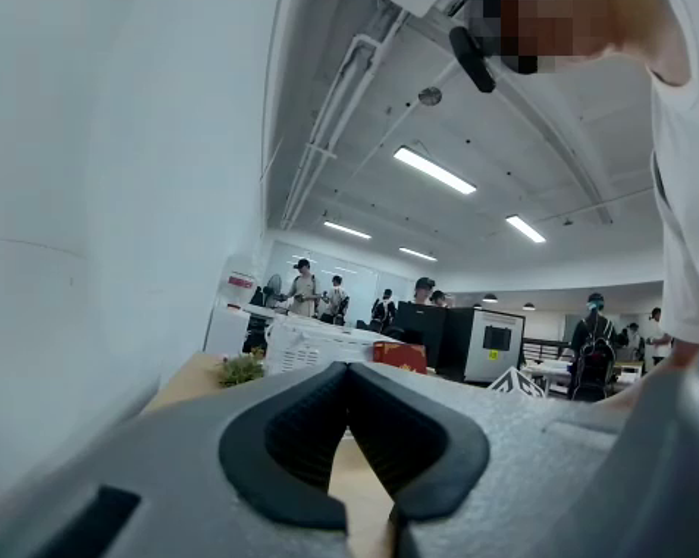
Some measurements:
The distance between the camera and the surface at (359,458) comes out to 46 centimeters.
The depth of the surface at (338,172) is 434 centimeters.
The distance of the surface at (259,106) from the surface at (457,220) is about 521 centimeters.
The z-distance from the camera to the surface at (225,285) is 168 centimeters.
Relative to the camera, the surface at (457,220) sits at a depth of 508 centimeters.
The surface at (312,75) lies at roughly 197 centimeters from the camera.
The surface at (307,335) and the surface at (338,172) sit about 445 centimeters from each other.
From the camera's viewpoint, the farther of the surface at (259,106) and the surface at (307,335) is the surface at (259,106).
